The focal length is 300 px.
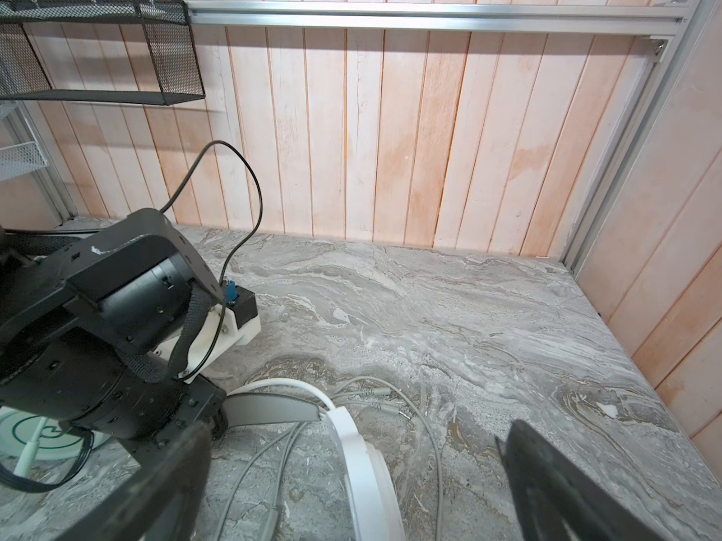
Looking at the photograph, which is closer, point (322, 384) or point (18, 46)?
point (322, 384)

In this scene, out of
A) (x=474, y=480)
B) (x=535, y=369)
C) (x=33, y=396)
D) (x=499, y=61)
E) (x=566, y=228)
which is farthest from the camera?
(x=566, y=228)

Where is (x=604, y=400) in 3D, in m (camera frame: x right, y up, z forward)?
(0.300, -0.150, 0.383)

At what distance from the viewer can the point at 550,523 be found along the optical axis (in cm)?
8.1

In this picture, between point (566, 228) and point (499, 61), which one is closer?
point (499, 61)

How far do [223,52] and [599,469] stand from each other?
2.600ft

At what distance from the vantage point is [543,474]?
0.266 feet

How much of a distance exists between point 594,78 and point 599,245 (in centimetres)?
27.5

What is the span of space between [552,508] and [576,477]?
0.016 metres

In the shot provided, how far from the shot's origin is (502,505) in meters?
0.293

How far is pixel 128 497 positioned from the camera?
0.208 feet

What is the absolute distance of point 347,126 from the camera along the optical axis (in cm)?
58.7

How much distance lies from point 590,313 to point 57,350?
0.639m

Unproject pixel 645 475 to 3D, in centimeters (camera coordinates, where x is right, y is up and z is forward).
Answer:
(28.9, -19.5, 31.9)

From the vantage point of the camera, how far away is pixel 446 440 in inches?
13.32

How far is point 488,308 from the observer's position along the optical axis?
507 mm

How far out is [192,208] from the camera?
2.361 ft
